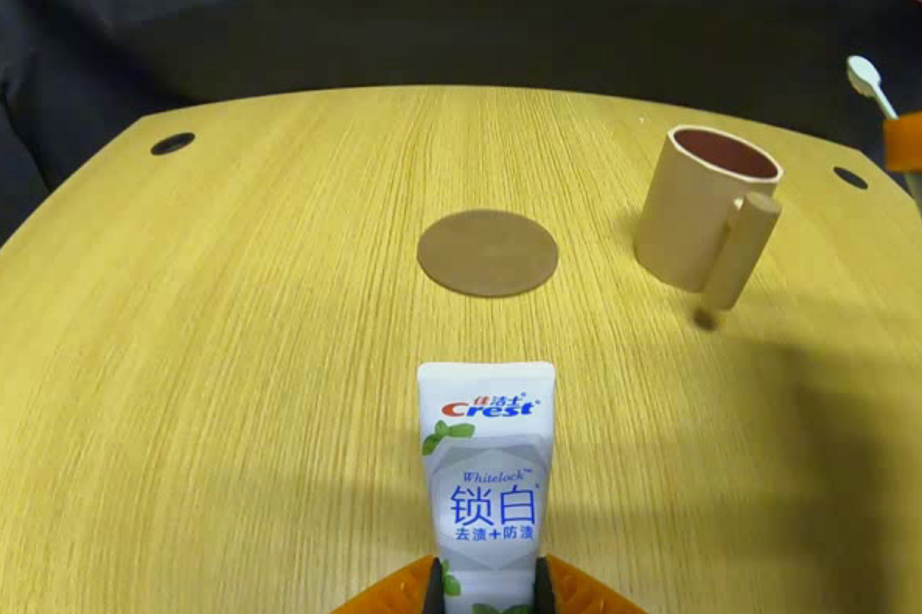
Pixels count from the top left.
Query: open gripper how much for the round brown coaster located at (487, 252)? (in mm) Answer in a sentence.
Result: The width of the round brown coaster located at (487, 252) is 92 mm.
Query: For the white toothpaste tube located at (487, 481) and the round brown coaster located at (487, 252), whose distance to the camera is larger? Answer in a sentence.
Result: For the white toothpaste tube located at (487, 481) versus the round brown coaster located at (487, 252), the deeper object is the round brown coaster.
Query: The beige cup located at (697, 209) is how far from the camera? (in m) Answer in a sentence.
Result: Seen from the camera, the beige cup located at (697, 209) lies at a depth of 0.264 m.
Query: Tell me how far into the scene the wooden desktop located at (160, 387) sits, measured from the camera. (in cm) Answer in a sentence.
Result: Looking through the camera, the wooden desktop located at (160, 387) is about 23.0 cm away.
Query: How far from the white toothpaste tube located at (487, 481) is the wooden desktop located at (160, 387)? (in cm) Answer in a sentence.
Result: From the wooden desktop located at (160, 387) to the white toothpaste tube located at (487, 481) it is 21.3 cm.
